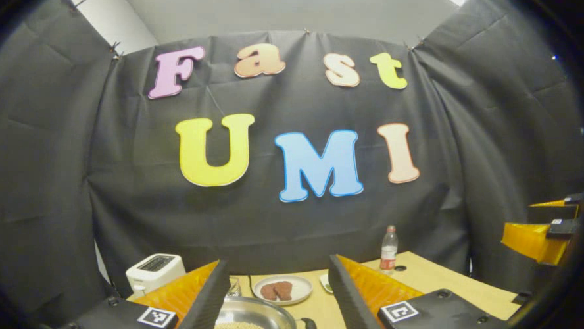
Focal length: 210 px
**Question:** camera to the spot at [119, 195] distance pls
**Answer:** approximately 74.1 cm

**Question:** Camera-to-spot at [178, 251] range?
**Answer:** approximately 77.8 cm

**Question:** So how far away from us is the spot at [271, 178] in this picture?
**Answer:** approximately 87.8 cm

